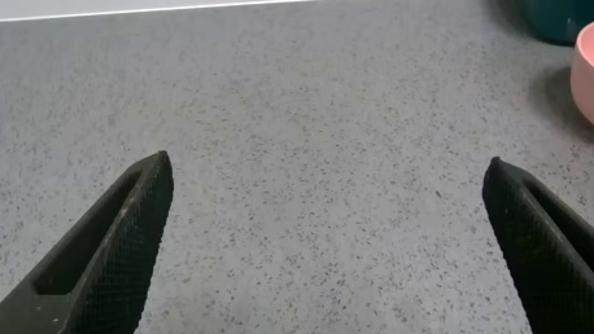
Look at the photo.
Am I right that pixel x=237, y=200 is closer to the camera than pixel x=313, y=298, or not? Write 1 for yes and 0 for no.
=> 0
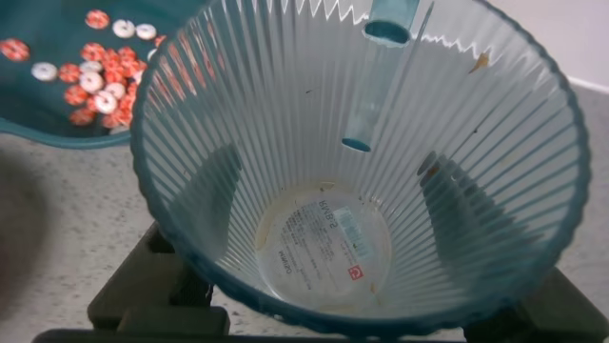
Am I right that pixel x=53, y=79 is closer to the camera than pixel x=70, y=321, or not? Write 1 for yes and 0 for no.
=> 0
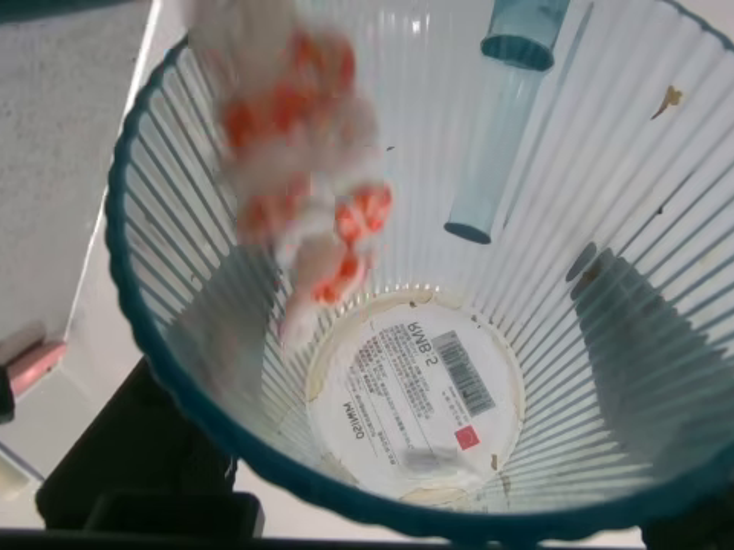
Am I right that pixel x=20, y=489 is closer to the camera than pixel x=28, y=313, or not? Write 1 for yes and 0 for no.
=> 0
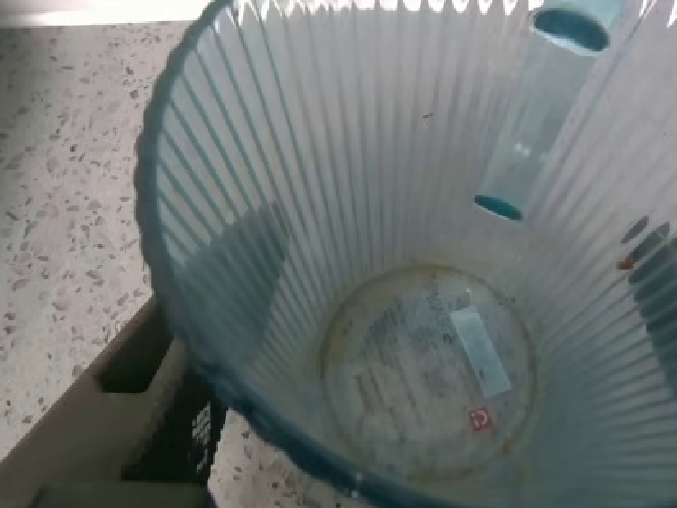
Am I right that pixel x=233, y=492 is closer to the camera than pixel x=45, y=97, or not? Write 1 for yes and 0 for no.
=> 1
